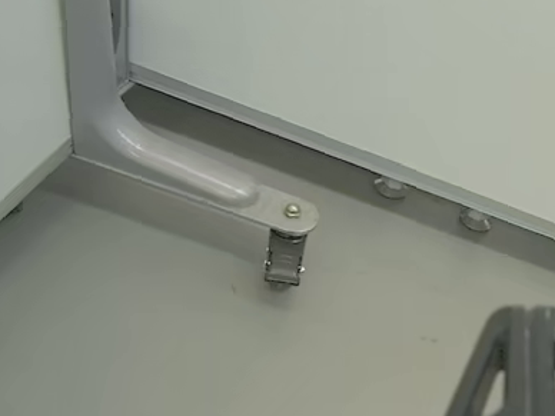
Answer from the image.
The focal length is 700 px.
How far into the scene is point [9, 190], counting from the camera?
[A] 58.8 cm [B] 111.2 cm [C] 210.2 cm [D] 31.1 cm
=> [A]
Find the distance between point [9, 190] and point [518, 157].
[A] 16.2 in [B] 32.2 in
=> [A]
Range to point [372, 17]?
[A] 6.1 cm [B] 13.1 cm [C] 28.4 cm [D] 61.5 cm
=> [D]
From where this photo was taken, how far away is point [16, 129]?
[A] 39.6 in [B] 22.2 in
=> [B]
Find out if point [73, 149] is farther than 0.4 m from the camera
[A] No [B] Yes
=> [B]
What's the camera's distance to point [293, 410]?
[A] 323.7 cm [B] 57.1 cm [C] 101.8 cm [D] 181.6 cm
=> [B]
